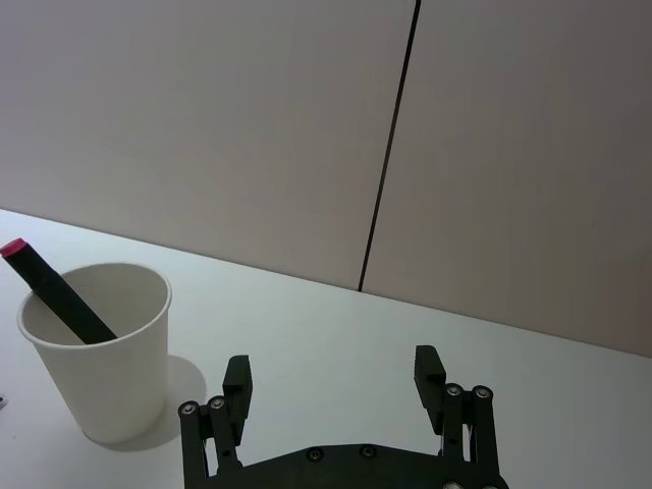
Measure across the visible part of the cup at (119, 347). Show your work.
Physical span ≈ 12.9 cm
Endpoints: (72, 270), (159, 412)
Span in the image = √((159 - 72)² + (412 - 270)²) = 167 px
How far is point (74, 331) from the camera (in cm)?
27.9
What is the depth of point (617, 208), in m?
0.379
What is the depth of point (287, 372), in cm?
38.7
